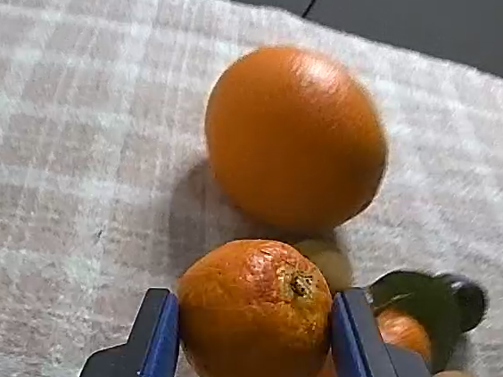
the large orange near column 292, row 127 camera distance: 0.182 metres
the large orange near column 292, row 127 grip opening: 0.064 metres
